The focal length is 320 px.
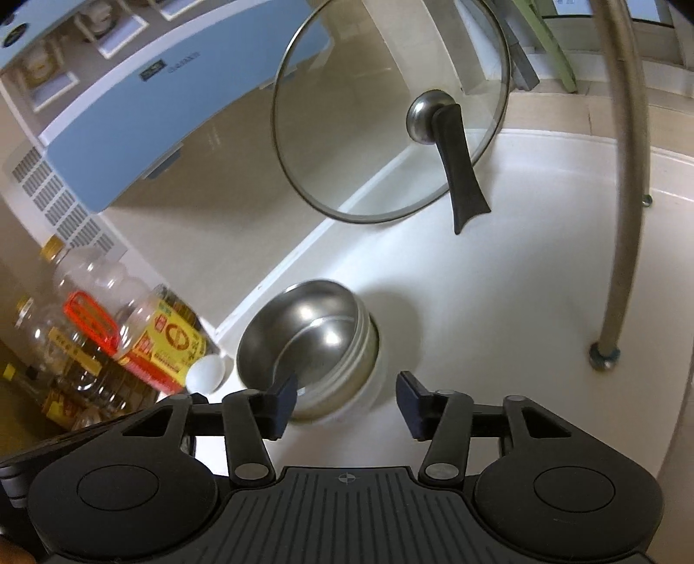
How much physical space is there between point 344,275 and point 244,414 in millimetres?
363

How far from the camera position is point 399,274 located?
1.272 ft

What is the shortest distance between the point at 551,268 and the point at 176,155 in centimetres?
37.9

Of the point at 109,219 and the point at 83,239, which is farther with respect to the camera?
the point at 83,239

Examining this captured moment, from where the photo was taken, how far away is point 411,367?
0.976 ft

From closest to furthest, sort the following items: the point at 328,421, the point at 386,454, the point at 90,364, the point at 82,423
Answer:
the point at 328,421, the point at 386,454, the point at 90,364, the point at 82,423

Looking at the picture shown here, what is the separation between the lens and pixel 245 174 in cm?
35.0

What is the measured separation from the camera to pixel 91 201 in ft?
0.651

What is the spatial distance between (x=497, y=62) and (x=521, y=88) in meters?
0.099

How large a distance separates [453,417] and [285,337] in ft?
0.775

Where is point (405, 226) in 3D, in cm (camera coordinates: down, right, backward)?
(-10.5, 8.3, -44.9)

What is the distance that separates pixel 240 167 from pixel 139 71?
17.5cm

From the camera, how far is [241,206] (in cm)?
36.1

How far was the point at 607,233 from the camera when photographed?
27.2cm

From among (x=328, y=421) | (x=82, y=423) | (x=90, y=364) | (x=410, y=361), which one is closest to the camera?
(x=328, y=421)

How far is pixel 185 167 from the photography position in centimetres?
30.4

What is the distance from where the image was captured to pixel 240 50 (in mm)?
228

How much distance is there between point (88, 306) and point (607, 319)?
52.3 cm

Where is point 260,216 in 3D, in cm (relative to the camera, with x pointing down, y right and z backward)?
(-10.3, -10.7, -38.1)

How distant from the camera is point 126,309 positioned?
1.148ft

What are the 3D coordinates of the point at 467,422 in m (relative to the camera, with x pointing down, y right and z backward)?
(0.032, 0.031, -0.077)

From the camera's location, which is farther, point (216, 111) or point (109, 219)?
point (109, 219)

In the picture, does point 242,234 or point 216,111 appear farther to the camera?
point 242,234
